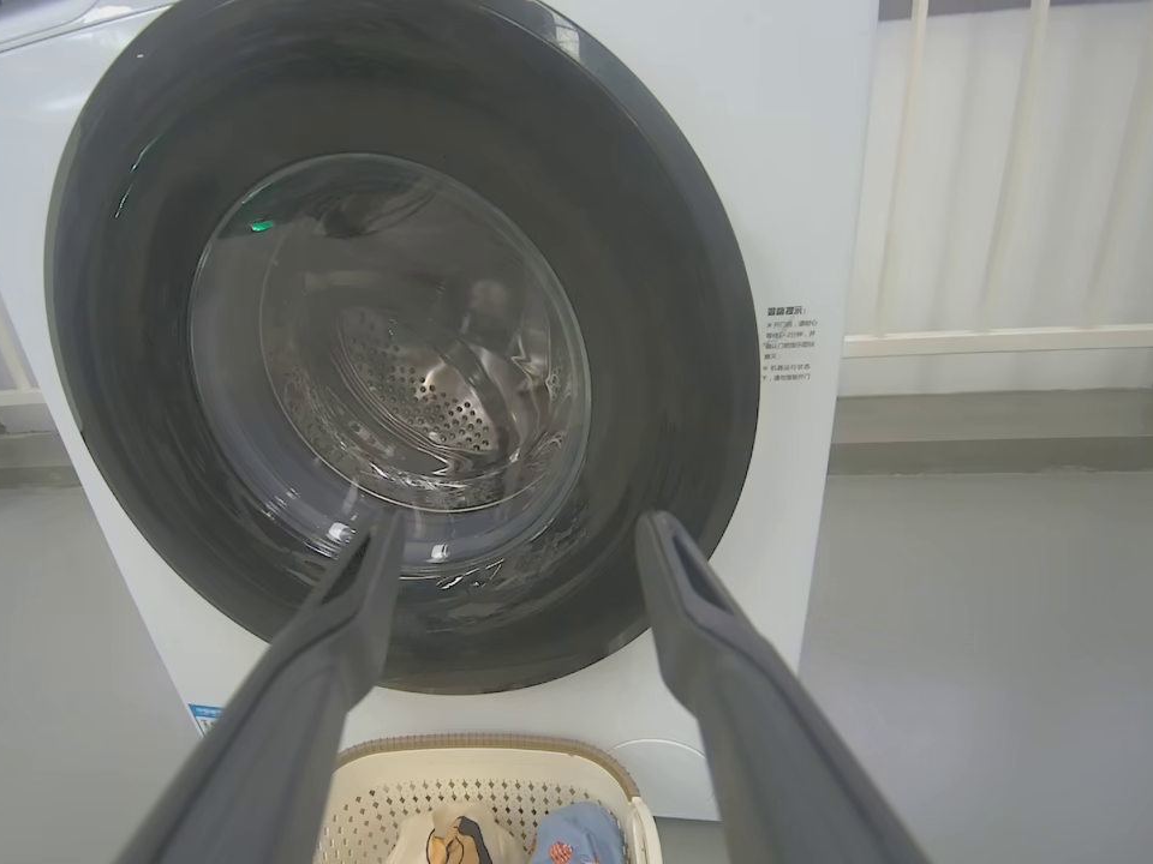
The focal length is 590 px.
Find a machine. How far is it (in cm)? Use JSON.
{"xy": [414, 244], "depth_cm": 38.4}
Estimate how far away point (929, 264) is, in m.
1.161
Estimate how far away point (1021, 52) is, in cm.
97.8
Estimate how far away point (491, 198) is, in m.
0.333
